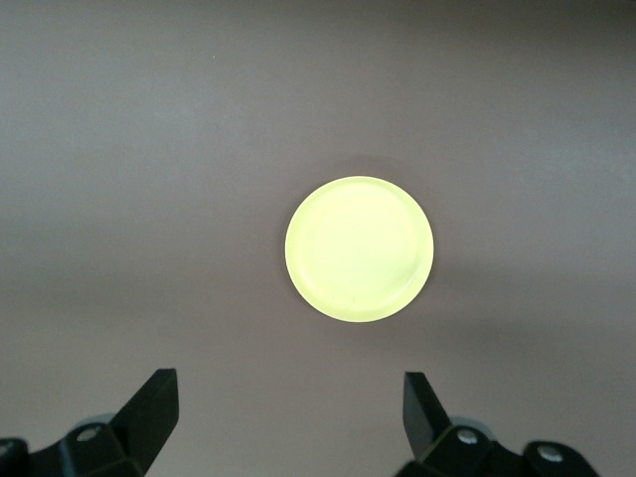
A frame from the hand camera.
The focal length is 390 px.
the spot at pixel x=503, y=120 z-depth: 47.0 cm
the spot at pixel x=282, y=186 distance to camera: 49.5 cm
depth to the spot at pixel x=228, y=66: 48.0 cm
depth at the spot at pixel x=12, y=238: 52.3 cm
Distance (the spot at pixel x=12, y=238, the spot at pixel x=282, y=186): 38.2 cm
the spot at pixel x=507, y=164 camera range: 47.6 cm
